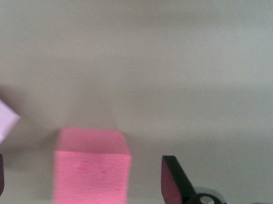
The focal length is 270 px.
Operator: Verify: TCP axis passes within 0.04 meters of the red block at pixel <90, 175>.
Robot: Yes
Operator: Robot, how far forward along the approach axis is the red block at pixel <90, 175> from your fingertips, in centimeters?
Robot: About 3.8 centimeters.
